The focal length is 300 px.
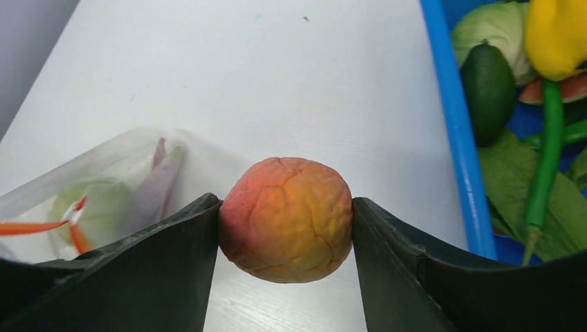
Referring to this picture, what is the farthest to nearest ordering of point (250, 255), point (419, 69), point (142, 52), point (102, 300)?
point (142, 52) → point (419, 69) → point (250, 255) → point (102, 300)

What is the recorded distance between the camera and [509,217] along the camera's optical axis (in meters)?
0.26

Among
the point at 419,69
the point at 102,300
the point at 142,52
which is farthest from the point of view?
the point at 142,52

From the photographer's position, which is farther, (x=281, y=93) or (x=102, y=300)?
(x=281, y=93)

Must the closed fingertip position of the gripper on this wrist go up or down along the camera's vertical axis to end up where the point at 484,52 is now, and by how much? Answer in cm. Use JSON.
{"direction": "up", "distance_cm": 12.5}

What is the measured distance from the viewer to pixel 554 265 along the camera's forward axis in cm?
3.9

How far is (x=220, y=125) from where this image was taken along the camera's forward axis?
456 mm

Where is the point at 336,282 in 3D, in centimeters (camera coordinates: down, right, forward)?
(14.0, 5.3, 35.3)

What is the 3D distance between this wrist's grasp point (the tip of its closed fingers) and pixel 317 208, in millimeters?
29

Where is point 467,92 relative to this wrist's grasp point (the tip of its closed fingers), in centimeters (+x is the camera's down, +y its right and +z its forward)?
(-8.8, 17.3, 13.7)

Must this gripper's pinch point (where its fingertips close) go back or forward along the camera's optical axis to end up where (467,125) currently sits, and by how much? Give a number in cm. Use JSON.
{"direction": "forward", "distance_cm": 9.1}

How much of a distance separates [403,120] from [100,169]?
475 mm

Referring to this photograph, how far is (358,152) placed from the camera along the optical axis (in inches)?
15.32

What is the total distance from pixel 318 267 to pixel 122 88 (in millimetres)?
546

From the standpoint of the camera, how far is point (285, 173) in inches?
5.17

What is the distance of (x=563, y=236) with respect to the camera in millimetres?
243

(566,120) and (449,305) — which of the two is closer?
(449,305)

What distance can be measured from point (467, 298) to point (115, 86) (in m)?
0.62

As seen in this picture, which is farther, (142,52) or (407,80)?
(142,52)

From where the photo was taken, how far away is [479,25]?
0.996 feet

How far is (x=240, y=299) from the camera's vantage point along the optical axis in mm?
376

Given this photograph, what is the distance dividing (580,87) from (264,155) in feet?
1.15

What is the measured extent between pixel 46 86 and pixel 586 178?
0.86 meters

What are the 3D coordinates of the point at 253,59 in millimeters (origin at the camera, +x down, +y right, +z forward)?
(-167, -61, 475)

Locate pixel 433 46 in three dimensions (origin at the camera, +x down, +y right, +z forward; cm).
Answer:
(-10.8, 13.0, 27.0)

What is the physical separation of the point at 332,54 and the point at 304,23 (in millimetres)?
76

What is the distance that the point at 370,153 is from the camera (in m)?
0.39
